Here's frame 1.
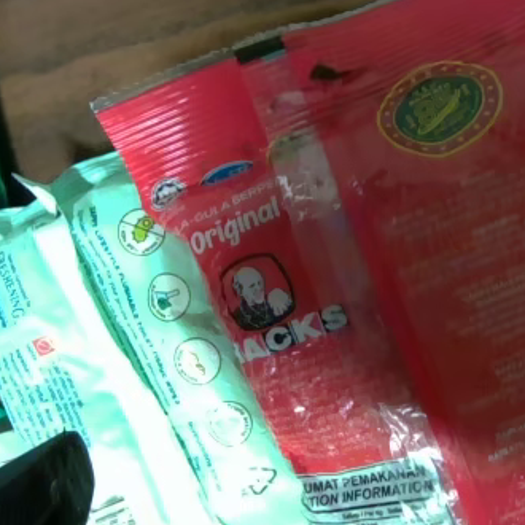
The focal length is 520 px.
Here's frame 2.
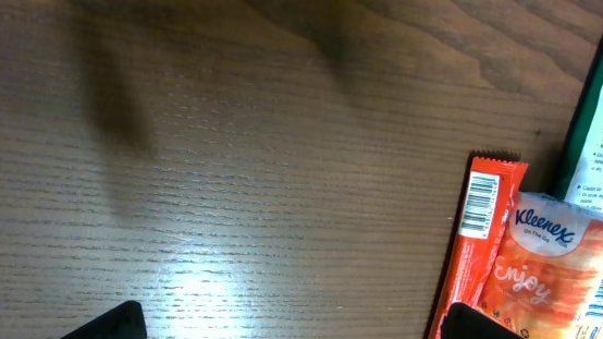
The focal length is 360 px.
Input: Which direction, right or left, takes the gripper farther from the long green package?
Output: left
